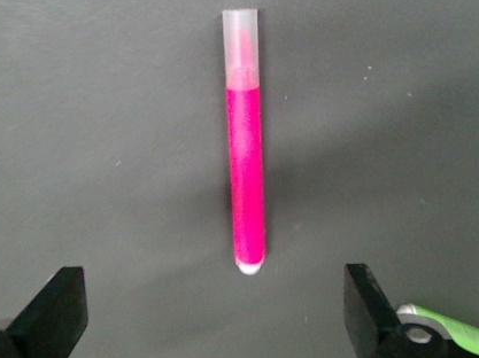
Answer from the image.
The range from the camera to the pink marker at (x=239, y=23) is 20 cm.
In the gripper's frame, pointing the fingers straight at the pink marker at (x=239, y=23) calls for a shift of 1 cm to the right and 11 cm up.
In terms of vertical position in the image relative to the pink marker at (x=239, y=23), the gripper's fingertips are further down.
